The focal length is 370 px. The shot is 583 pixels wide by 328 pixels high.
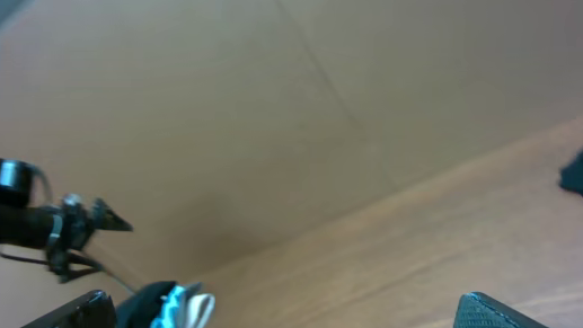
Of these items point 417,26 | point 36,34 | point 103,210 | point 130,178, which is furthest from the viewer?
point 130,178

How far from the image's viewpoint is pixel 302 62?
723 mm

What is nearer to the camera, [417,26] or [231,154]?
[417,26]

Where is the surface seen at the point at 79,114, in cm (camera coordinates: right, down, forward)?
(-49.9, -11.7, 85.0)

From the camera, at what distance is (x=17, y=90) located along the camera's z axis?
83.8 cm

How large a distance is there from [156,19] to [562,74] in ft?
2.51

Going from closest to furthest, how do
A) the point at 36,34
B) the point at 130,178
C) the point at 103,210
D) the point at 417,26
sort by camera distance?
the point at 103,210 < the point at 417,26 < the point at 36,34 < the point at 130,178

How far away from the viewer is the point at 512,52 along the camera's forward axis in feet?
2.18

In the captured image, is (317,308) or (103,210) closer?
(103,210)

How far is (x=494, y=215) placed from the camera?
0.60m

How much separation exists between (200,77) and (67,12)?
0.956 ft

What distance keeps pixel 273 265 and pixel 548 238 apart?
0.57m

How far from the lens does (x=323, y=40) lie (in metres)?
0.70

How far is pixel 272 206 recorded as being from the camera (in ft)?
2.98

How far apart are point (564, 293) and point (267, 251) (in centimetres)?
65.7

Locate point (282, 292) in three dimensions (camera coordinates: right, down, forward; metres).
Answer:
(-0.020, 0.275, 0.772)

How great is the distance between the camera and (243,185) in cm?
88.7

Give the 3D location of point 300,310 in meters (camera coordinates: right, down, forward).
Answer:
(0.017, 0.280, 0.689)

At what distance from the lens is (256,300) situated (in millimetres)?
804

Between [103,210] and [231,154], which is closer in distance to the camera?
[103,210]

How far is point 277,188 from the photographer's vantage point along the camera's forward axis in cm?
87.9

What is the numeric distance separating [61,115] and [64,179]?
0.640 ft

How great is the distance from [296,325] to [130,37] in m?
0.65
